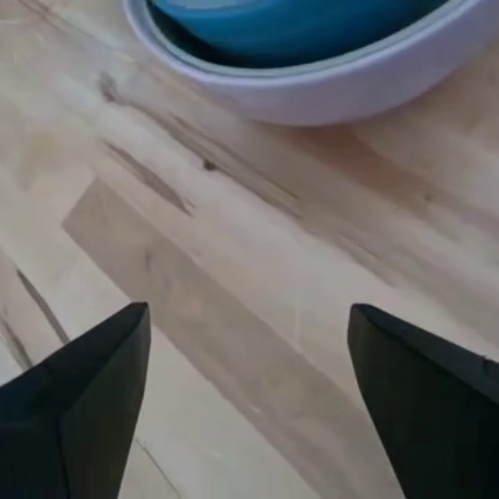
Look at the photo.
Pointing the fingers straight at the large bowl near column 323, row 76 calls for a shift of 1.1 in right and 2.3 in up.
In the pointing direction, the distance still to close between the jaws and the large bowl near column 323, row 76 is 2.9 in.
